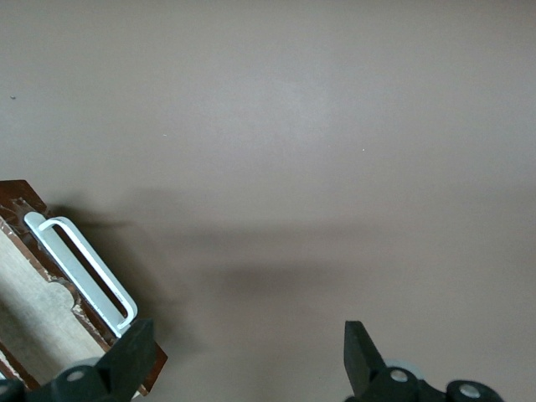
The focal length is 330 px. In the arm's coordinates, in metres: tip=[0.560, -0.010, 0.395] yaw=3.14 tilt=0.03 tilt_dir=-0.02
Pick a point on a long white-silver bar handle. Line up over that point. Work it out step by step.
Long white-silver bar handle: at (69, 264)
Where the gripper would land: (268, 196)
Offset right in the image: about -0.257 m
Offset up in the image: about -0.064 m
Image right, in the arm's axes = (cos(yaw), sin(yaw)) = (cos(3.14), sin(3.14)) = (-1.000, 0.002)
Image up, in the arm's axes = (-sin(yaw), cos(yaw)) = (-0.002, -1.000)
Move = offset right * image right + offset up * image up = -0.257 * (-1.000, 0.002) + (-0.064) * (-0.002, -1.000) = (0.257, 0.063) m
Target = tip + move = (0.560, -0.010) + (0.257, 0.063) = (0.817, 0.053) m
Length of the move = sqrt(0.257^2 + 0.063^2) = 0.265 m
Already lined up (within 0.02 m)? 0.265 >= 0.02, so no
